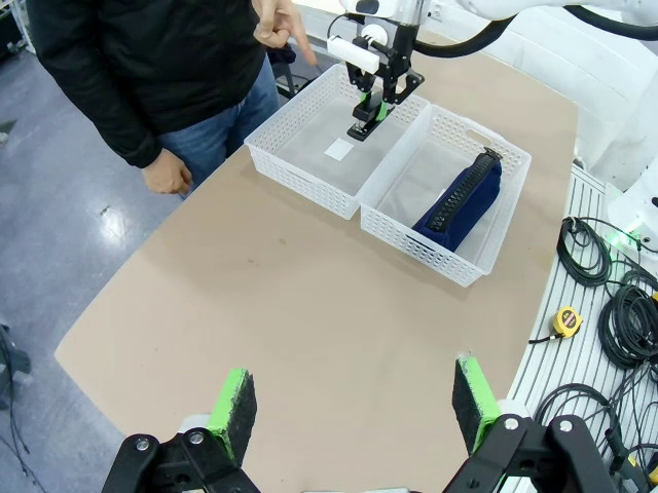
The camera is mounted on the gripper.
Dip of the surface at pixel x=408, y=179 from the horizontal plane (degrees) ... 2°
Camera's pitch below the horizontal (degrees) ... 60°
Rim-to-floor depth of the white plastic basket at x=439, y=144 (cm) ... 7 cm
